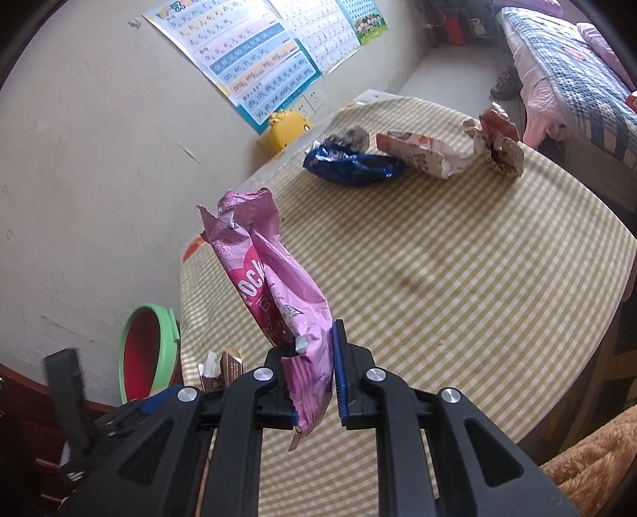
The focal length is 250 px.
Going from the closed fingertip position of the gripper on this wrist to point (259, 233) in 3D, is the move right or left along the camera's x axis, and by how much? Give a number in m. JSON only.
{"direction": "left", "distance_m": 0.031}

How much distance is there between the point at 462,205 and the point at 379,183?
10.6 centimetres

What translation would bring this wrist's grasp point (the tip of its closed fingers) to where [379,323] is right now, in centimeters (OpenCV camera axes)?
(5.3, 1.3, 8.2)

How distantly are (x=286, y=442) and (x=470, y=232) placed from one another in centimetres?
27.4

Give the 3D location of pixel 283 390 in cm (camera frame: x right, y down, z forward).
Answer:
(-1.2, 4.2, 7.6)

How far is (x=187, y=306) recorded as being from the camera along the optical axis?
36.0 cm

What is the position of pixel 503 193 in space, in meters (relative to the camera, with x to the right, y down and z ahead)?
(0.196, -0.080, 0.198)

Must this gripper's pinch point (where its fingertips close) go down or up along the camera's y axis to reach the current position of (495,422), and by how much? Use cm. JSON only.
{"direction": "down", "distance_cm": 8.2}

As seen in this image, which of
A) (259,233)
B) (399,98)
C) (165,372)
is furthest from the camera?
(399,98)

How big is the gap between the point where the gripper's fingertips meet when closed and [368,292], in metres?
0.112

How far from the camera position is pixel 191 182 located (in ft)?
1.901

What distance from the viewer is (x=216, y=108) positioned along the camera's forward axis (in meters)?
0.542

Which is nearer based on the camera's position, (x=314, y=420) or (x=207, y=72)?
(x=314, y=420)

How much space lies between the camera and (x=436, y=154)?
0.211m

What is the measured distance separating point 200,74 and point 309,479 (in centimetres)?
84.8

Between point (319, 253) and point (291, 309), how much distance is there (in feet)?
0.596

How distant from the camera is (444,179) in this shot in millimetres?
241

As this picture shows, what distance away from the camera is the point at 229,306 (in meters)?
0.311

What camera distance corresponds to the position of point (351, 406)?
6.6cm

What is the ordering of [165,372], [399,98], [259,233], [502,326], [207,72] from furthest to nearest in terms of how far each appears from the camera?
[207,72] → [399,98] → [165,372] → [502,326] → [259,233]

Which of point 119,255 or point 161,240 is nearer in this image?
point 119,255

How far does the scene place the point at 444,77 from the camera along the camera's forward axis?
1047 millimetres

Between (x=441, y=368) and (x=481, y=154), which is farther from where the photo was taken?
(x=481, y=154)

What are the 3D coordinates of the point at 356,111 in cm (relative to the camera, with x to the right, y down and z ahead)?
(6.5, -27.7, 36.4)

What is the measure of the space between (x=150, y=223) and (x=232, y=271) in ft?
1.954

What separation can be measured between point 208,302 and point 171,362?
11.8cm

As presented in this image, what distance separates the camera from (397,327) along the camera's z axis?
0.661ft
